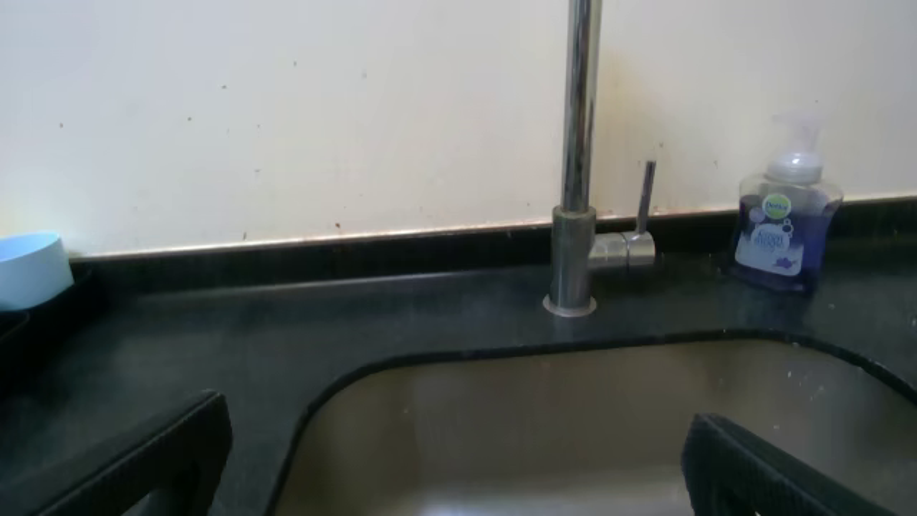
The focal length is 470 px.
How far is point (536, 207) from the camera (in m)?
0.500
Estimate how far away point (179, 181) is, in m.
0.466
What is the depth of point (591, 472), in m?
0.452
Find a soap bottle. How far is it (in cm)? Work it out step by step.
Pixel: (788, 202)
Edges: (763, 284), (813, 118)
Apparent size = sqrt((813 - 763)^2 + (284 - 118)^2) = 173 px
Physical size ≈ 16.1 cm
Depth = focal length * physical size / apparent size = 470 * 16.1 / 173 = 43.7 cm
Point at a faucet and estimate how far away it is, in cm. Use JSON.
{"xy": [588, 251], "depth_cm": 41.6}
